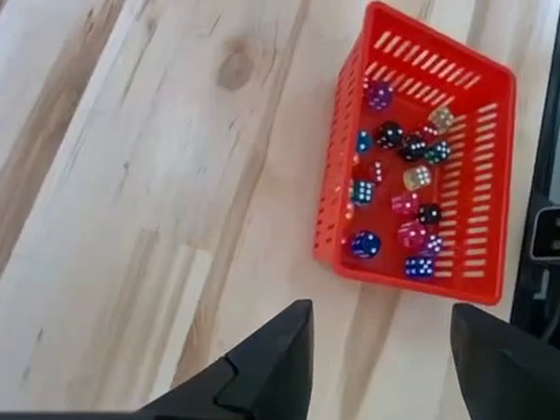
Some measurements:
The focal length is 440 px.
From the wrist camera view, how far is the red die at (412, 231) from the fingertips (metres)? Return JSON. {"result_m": 0.188}
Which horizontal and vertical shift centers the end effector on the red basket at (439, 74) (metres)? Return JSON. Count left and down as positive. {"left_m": -0.053, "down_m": -0.064}
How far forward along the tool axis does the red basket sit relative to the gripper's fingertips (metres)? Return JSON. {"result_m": 0.212}
